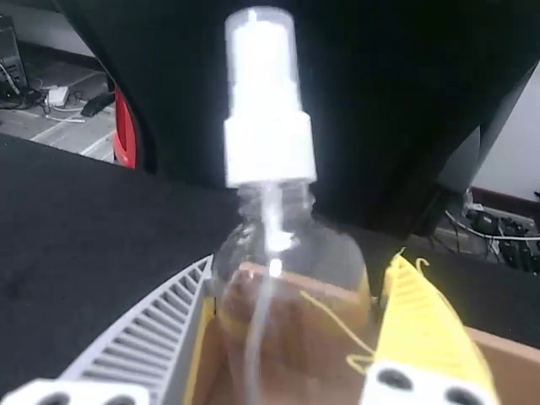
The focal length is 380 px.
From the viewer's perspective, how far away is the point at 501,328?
0.199 m
